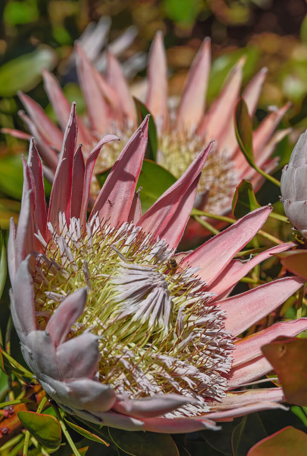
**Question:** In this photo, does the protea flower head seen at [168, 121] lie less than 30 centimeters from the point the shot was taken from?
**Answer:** No.

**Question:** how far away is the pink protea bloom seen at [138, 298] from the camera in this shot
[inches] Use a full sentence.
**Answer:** The pink protea bloom seen at [138, 298] lies at roughly 11.9 inches from the camera.

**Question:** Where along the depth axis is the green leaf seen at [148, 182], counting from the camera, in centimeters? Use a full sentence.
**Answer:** The green leaf seen at [148, 182] lies at roughly 36.1 centimeters from the camera.

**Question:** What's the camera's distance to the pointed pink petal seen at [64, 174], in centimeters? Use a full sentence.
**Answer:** The pointed pink petal seen at [64, 174] is at a depth of 30.5 centimeters.

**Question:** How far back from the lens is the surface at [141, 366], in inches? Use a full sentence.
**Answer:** The z-distance from the camera to the surface at [141, 366] is 11.6 inches.

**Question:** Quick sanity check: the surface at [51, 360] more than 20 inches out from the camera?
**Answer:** No.

